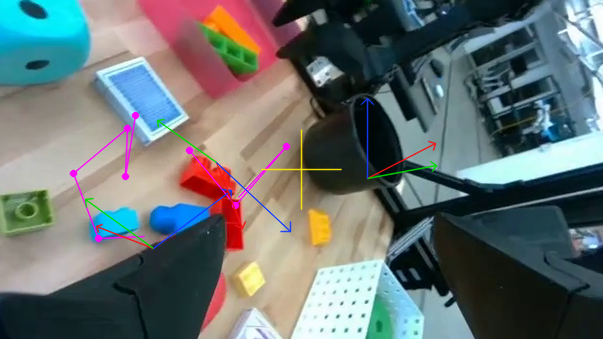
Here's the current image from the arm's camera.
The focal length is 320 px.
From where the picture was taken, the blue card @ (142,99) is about 368 mm away.
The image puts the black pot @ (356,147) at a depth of 493 mm.
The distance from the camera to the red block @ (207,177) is 384 mm.
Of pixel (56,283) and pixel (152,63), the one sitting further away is pixel (152,63).
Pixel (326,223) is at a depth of 560 mm.
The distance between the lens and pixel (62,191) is 297 mm.
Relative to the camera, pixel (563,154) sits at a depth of 3434 mm.
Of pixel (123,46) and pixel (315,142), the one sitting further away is pixel (315,142).
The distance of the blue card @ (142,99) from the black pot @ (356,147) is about 302 mm.
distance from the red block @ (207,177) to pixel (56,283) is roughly 173 mm
